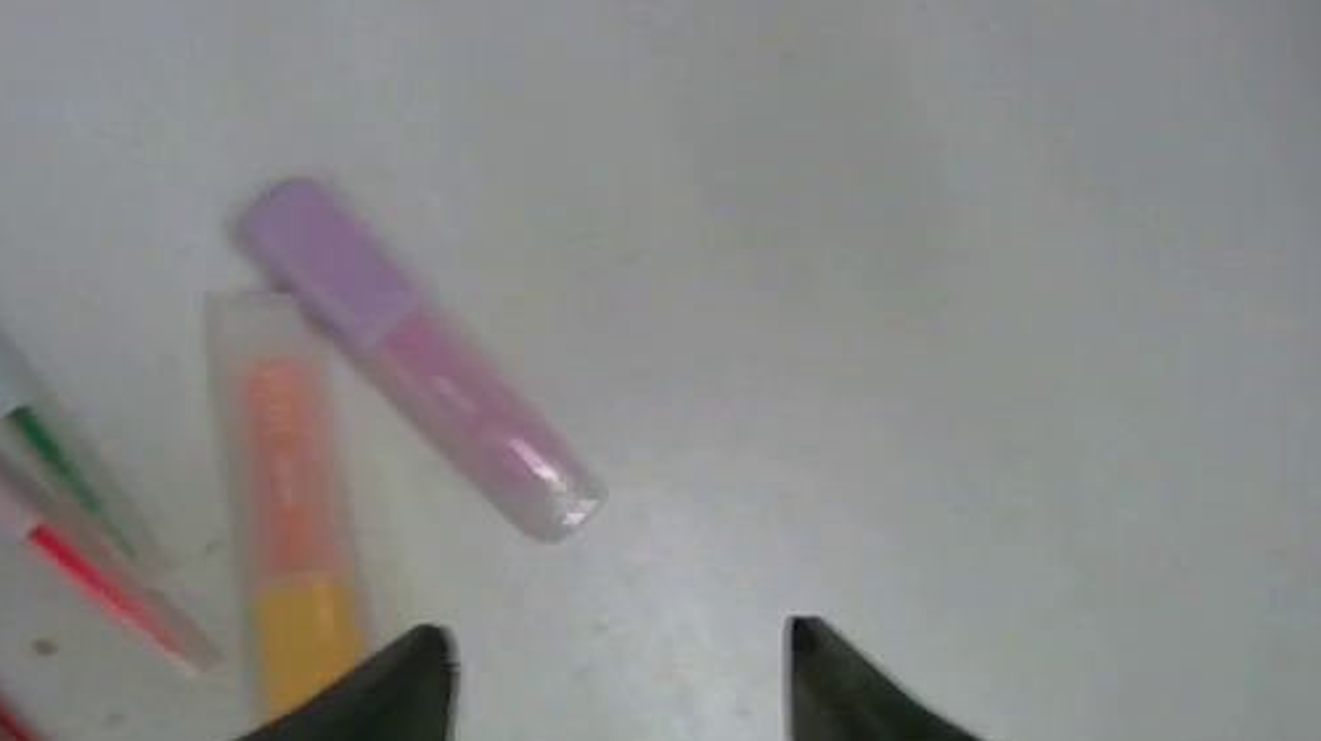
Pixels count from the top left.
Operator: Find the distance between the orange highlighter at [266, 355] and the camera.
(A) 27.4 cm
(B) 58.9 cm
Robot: A
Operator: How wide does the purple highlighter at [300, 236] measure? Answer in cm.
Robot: 2.5 cm
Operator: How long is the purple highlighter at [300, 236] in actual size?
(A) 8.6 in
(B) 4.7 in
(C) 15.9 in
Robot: B
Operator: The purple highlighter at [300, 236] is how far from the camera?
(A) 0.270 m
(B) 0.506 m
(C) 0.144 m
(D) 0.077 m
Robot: A
